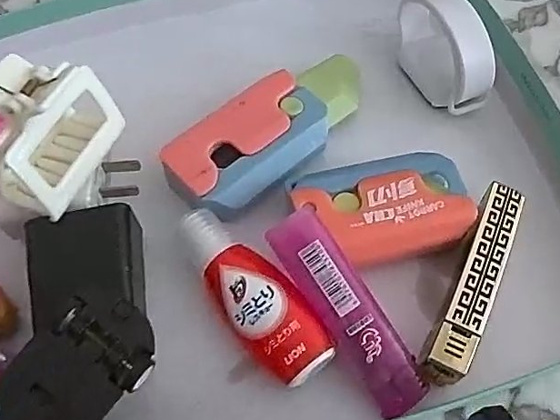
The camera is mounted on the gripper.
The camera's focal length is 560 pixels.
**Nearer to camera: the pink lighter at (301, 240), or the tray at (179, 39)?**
the pink lighter

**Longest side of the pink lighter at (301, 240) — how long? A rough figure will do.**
8 centimeters

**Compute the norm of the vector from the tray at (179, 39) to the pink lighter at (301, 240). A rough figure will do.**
15 centimeters

